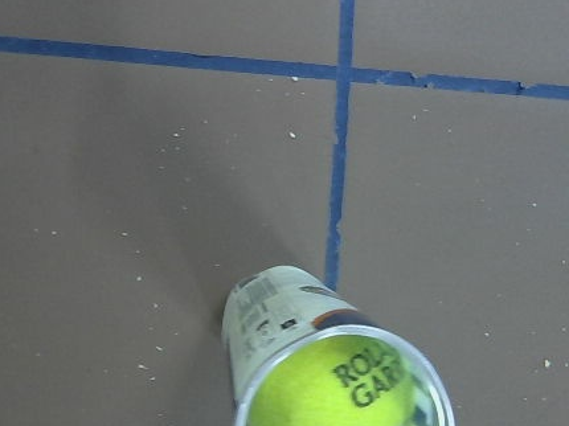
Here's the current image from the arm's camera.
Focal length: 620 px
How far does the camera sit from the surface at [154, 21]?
Looking through the camera, the surface at [154, 21] is about 40.8cm away.
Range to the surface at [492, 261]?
The surface at [492, 261] sits 44.2cm from the camera.
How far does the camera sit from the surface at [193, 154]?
The surface at [193, 154] lies at roughly 41.4cm from the camera.
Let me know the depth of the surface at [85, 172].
The surface at [85, 172] sits 40.6cm from the camera.
